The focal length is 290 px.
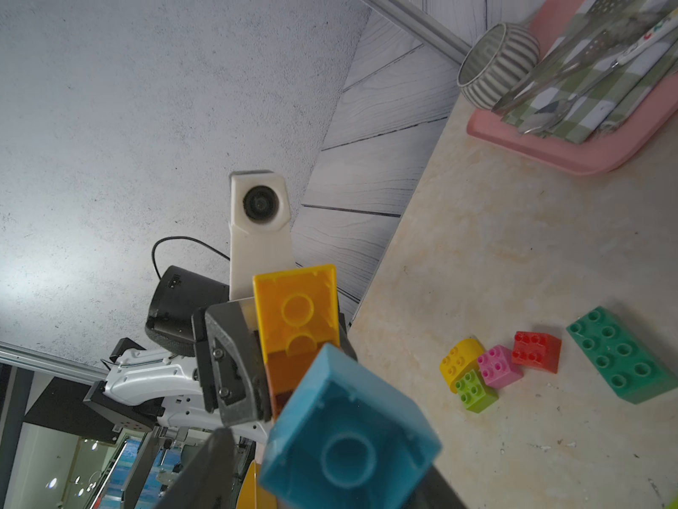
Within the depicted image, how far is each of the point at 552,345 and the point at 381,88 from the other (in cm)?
61.3

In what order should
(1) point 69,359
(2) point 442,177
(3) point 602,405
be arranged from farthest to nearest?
(1) point 69,359 > (2) point 442,177 > (3) point 602,405

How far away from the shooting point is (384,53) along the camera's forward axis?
681 millimetres

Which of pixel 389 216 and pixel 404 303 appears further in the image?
pixel 389 216

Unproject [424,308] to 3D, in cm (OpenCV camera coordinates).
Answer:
(13.9, 8.5, 48.7)

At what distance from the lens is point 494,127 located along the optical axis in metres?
0.49

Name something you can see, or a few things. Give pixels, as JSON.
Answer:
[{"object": "blue brick", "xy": [350, 422]}]

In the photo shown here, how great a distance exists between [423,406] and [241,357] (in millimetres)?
368

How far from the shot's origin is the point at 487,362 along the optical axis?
329 millimetres

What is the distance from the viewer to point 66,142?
24.12 inches

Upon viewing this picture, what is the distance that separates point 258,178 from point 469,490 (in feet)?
1.20

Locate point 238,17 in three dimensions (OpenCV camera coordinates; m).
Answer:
(-0.240, -0.521, 0.682)

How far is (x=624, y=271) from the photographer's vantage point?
269mm

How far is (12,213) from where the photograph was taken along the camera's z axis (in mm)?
603

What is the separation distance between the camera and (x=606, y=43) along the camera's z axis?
346 millimetres

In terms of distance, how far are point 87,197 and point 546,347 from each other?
0.91m

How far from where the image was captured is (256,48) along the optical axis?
70.8 cm

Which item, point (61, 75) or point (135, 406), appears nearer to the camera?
point (135, 406)
